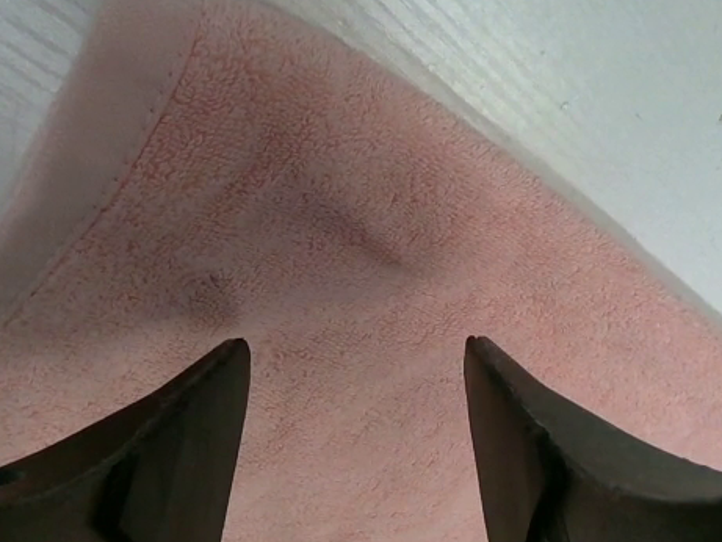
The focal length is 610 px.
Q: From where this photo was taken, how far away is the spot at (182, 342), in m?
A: 0.168 m.
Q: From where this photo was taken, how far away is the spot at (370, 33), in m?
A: 0.142 m.
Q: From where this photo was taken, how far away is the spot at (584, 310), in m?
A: 0.201 m.
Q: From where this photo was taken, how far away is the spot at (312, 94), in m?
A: 0.142 m.
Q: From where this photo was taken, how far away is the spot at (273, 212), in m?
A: 0.155 m.
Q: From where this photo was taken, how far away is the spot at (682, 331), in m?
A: 0.218 m.
